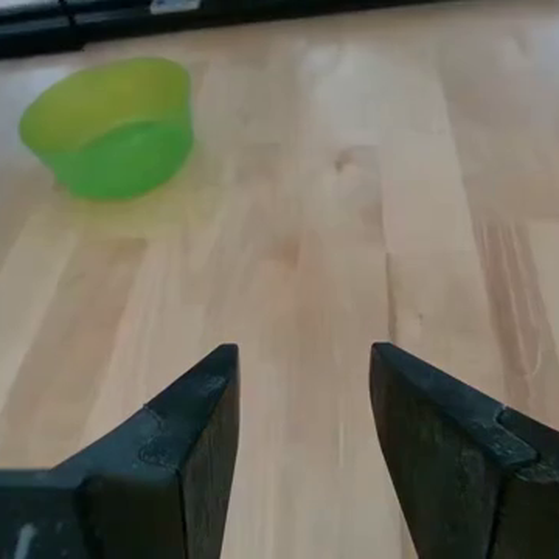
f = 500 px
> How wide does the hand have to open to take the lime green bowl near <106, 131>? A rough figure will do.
about 11 cm
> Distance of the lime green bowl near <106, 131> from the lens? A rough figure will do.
about 39 cm
